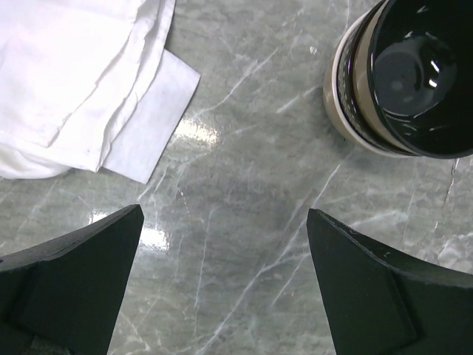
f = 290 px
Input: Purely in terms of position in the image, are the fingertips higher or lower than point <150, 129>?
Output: lower
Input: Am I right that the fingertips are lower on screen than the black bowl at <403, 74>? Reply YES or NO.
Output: YES
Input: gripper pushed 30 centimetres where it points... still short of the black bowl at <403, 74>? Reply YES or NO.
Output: NO
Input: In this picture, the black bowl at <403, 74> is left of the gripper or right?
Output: right
